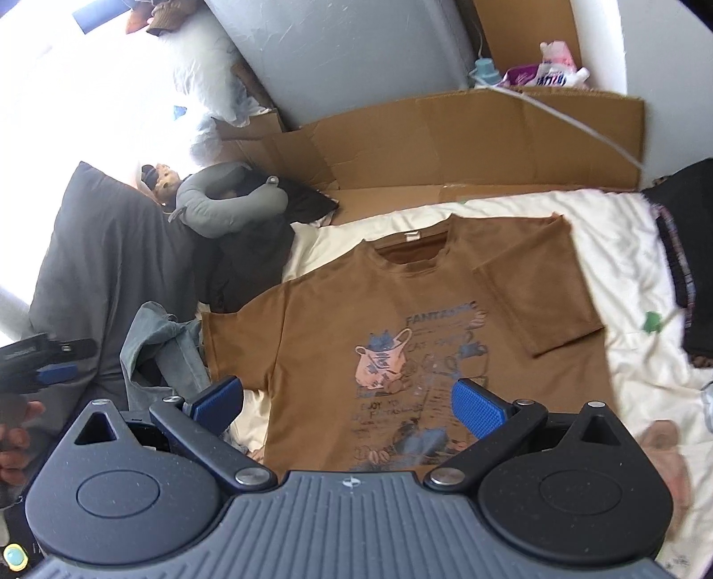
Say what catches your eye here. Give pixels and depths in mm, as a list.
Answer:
- flat brown T-shirt [401, 321]: 536 mm

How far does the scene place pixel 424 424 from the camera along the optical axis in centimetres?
43.1

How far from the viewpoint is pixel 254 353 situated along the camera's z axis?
1.986ft

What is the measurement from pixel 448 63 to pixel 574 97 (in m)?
0.235

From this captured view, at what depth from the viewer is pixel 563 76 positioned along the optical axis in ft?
1.329

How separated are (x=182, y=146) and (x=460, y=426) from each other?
2.870 feet

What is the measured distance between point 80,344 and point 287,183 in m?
0.641

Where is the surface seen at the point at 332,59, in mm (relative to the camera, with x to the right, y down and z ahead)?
(-51, -491, 530)

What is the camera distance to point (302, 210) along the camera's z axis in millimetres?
772

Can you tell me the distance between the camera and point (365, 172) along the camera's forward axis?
74.6cm

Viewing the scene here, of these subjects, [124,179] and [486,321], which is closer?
[486,321]

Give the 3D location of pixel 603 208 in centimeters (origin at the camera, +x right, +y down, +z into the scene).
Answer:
(44.0, -17.3, 45.7)

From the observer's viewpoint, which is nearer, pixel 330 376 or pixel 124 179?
pixel 330 376

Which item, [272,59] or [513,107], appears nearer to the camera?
[513,107]

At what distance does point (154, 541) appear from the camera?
36mm

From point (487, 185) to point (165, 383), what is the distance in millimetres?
768

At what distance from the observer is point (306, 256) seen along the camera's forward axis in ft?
2.257

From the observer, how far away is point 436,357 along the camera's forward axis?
0.478 metres
